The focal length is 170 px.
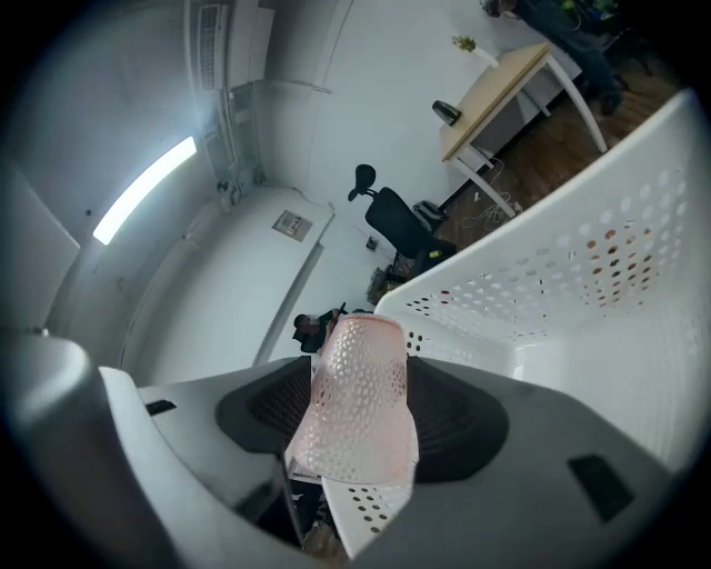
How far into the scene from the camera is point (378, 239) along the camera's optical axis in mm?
3338

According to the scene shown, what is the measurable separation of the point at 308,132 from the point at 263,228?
1625mm

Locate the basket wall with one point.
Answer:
(578, 299)

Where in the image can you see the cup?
(358, 389)

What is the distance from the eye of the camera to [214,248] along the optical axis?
212.5 cm

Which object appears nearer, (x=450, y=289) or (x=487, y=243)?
(x=487, y=243)

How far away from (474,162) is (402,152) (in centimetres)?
88.1

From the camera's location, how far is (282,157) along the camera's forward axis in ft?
7.46

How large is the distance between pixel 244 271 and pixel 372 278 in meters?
2.05

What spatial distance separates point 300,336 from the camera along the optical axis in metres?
2.05

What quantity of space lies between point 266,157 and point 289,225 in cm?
131.1

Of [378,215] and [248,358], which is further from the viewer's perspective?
[248,358]

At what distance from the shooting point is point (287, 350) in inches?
85.38

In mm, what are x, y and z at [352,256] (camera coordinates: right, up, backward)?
(-114, 419, -3020)

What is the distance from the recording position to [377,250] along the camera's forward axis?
325.0cm

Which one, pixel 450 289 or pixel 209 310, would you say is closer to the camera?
pixel 450 289

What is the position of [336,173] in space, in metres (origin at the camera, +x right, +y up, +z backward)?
(-0.355, 1.631, -2.343)

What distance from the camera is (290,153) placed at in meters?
2.19

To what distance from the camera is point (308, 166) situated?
7.658ft
